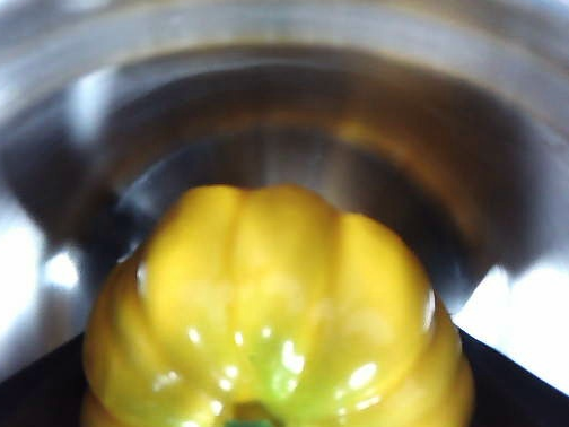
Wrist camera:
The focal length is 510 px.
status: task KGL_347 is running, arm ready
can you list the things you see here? there's a shiny yellow ribbed object that looks like a small pumpkin, and a shiny metal surface curving around behind it.
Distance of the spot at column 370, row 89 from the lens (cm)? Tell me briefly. Maybe 10.6 centimetres.
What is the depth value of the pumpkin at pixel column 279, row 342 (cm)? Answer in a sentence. The pumpkin at pixel column 279, row 342 sits about 7.3 centimetres away.
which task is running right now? task KGL_347
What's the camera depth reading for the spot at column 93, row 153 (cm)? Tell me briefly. About 12.1 centimetres from the camera.
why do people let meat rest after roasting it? resting helps the meat hold on to more of its juices when it's sliced.
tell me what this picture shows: it's a close-up of a glossy yellow, pumpkin-like object with a green patch near its stem, in front of a curved, reflective metal surface.
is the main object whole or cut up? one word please whole
